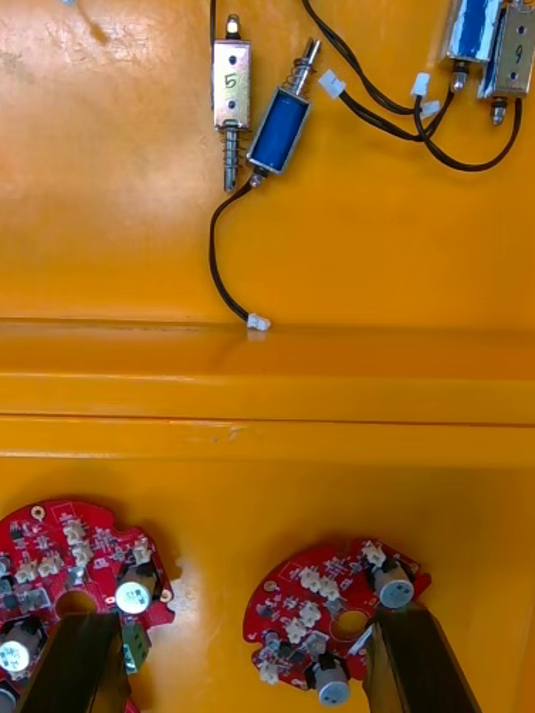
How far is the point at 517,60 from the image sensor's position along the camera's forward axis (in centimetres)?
20.5

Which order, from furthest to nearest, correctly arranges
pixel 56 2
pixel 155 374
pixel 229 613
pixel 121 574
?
pixel 229 613 > pixel 121 574 > pixel 56 2 > pixel 155 374

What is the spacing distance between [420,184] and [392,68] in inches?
1.81

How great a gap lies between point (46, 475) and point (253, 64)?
198mm

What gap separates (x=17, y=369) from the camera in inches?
7.05

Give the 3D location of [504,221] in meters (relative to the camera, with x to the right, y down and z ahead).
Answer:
(0.099, -0.056, 0.236)

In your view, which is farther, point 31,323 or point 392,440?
point 31,323

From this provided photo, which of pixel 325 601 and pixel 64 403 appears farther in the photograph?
pixel 325 601

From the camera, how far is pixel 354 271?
238mm

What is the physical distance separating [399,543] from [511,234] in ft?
0.495

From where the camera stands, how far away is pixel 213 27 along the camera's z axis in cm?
21.3

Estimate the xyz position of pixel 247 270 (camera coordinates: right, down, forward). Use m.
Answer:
(-0.008, -0.036, 0.236)

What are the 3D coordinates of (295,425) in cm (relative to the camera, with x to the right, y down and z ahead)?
(0.9, 2.3, 18.6)

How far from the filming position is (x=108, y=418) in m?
0.182

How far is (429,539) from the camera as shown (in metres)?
0.270

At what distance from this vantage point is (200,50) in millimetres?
215

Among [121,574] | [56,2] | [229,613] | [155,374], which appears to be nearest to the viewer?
[155,374]

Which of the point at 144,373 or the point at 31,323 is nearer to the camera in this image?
the point at 144,373

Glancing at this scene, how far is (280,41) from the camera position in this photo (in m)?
0.216

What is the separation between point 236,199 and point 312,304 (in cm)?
5.4

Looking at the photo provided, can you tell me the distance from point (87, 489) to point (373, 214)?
0.582 feet

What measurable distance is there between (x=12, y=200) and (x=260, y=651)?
236 mm

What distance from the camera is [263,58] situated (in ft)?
0.711
